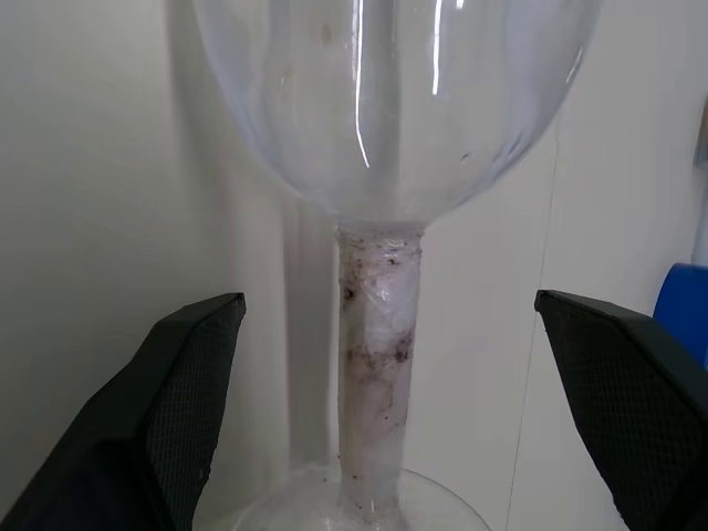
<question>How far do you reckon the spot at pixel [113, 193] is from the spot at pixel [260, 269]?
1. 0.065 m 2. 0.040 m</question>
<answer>2</answer>
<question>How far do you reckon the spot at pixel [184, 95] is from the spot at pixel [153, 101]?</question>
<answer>0.007 m.</answer>
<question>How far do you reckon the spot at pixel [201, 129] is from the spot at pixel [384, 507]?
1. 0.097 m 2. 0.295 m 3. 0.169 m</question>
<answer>1</answer>
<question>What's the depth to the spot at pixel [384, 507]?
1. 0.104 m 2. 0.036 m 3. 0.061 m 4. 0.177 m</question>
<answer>1</answer>
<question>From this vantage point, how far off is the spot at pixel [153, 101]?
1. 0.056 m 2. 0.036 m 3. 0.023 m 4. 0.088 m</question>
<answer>4</answer>
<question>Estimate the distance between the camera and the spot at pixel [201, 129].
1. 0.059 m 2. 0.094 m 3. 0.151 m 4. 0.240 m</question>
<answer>2</answer>
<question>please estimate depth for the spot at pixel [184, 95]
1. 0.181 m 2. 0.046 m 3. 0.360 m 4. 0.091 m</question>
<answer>4</answer>
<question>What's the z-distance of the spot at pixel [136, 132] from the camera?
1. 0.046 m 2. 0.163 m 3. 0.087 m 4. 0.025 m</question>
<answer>3</answer>
